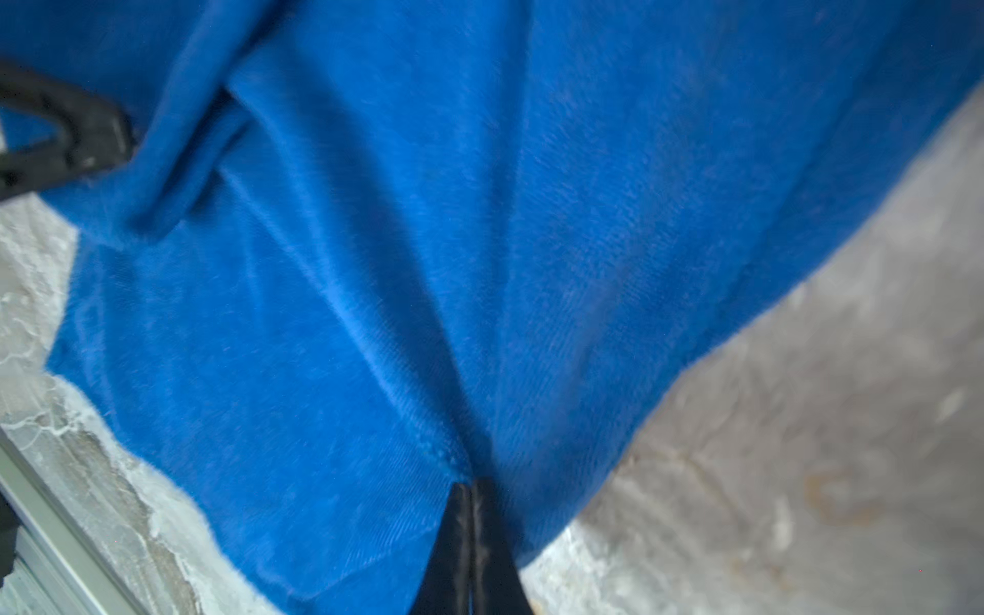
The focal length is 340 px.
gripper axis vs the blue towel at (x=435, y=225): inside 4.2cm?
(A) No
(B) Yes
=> A
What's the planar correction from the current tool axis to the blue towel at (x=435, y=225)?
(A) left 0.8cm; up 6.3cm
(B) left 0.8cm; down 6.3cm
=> A
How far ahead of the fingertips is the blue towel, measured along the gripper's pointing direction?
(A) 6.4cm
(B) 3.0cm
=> B
